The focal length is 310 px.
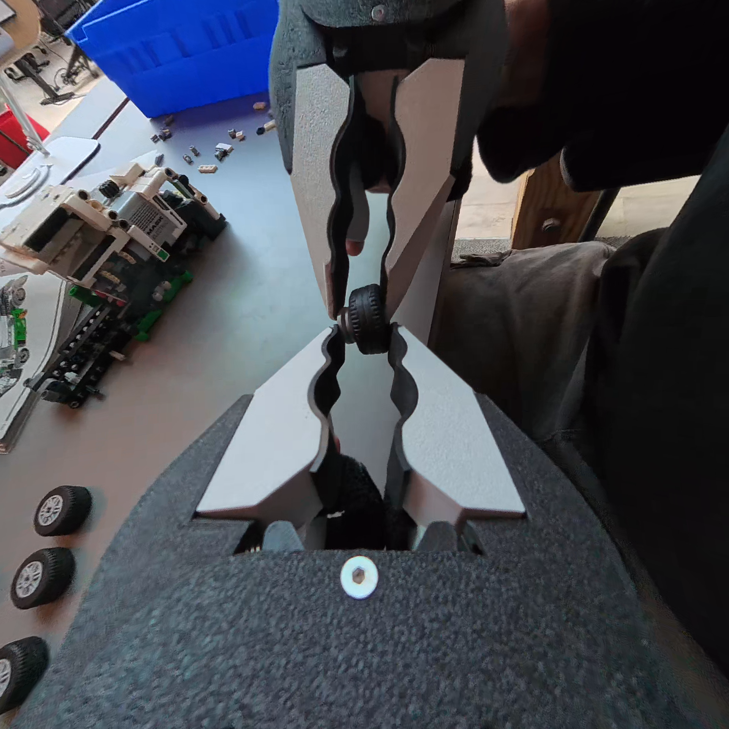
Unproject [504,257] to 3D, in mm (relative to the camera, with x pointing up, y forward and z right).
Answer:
(135, 385, 176)

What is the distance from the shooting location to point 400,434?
8.1 centimetres

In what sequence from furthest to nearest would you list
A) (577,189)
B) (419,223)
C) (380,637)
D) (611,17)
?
(577,189)
(611,17)
(419,223)
(380,637)

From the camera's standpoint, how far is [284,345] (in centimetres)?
22.1

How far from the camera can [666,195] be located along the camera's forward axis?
100.2 centimetres

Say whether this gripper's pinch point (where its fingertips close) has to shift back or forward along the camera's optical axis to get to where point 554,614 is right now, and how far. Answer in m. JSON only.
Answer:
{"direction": "back", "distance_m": 0.107}

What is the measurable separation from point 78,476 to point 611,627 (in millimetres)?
303

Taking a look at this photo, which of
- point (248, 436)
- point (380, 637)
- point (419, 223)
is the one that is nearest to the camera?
point (380, 637)

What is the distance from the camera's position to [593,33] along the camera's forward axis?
17.1 cm

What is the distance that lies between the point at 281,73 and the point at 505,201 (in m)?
1.280

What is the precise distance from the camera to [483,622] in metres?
0.045

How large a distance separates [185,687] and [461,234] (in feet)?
4.223

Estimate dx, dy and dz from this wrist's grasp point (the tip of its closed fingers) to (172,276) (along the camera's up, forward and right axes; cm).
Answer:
(6.2, 11.6, -16.9)

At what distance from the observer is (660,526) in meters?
0.177

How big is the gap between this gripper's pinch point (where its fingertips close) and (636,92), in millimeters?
231

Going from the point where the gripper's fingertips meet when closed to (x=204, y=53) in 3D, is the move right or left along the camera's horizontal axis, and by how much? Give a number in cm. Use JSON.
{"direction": "left", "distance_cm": 19.3}

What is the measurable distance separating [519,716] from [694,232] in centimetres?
24.4

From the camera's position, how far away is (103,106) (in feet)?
1.794

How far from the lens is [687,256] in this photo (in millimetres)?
176

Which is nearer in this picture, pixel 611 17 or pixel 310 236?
pixel 310 236

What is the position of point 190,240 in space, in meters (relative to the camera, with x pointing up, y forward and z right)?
(0.118, 0.291, -0.165)

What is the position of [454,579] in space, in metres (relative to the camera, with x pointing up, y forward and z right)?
(-0.035, 0.049, 0.015)

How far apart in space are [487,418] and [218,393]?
192 millimetres

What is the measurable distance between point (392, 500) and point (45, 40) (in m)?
6.825

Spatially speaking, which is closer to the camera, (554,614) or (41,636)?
(554,614)

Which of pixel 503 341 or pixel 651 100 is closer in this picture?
pixel 651 100

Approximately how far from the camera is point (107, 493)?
0.685 feet
